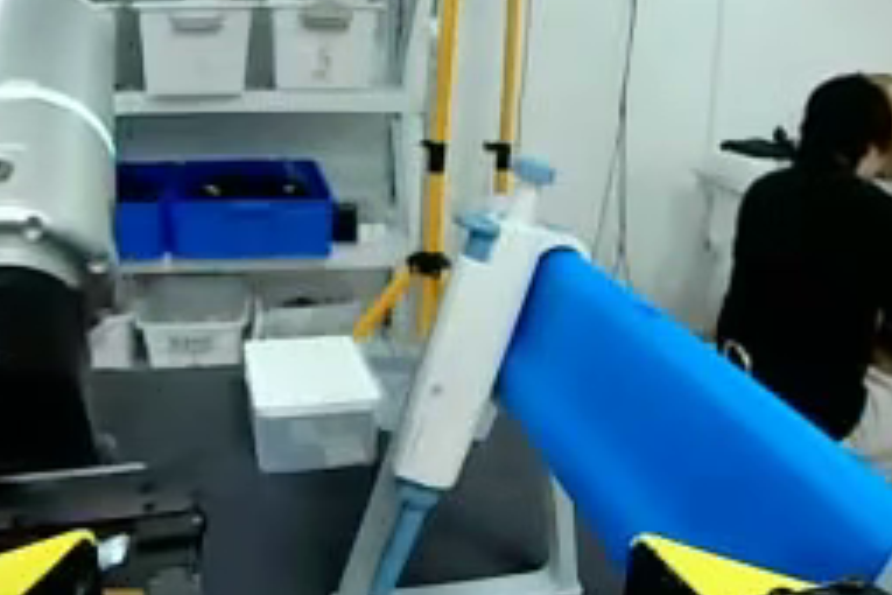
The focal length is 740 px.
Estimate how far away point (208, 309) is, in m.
2.175
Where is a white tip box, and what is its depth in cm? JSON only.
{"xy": [309, 386], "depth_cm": 61.2}
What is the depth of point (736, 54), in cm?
253.8
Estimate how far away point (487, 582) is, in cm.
45.8
